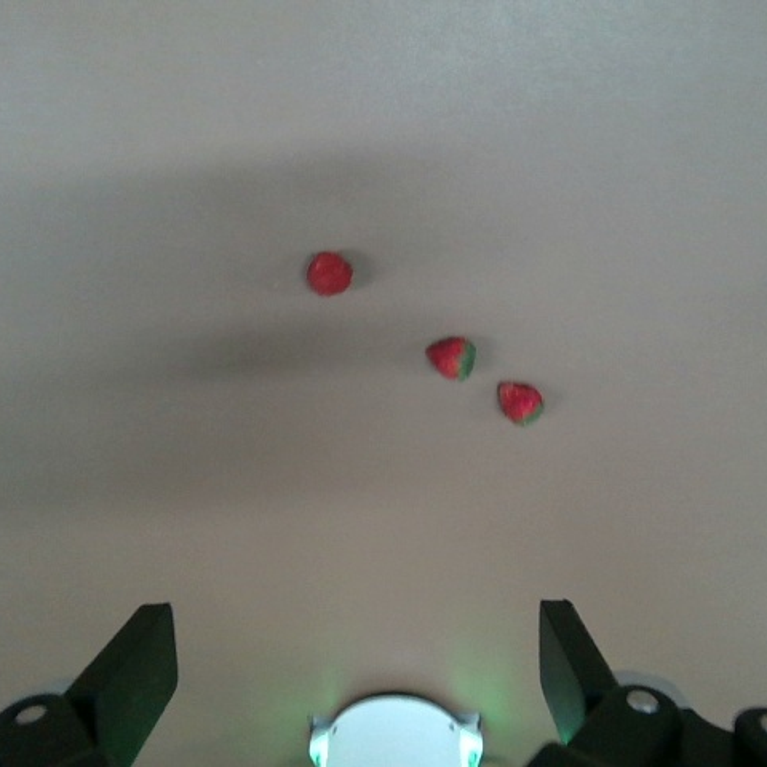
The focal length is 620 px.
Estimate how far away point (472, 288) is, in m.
0.46
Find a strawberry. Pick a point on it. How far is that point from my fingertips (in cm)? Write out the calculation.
Where the fingertips would meet: at (358, 611), depth ≈ 16.4 cm
Strawberry: at (453, 355), depth ≈ 46.4 cm
Ahead = object depth - fingertip depth = 46.4 - 16.4 = 30.0 cm
Right of the fingertips ≈ 5.1 cm
Down from the fingertips ≈ -8.3 cm
Straight-line distance = √(ahead² + right² + down²) = √(30.0² + 5.1² + (-8.3)²) = 31.5 cm
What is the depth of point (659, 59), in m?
0.39
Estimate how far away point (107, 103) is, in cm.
40.9
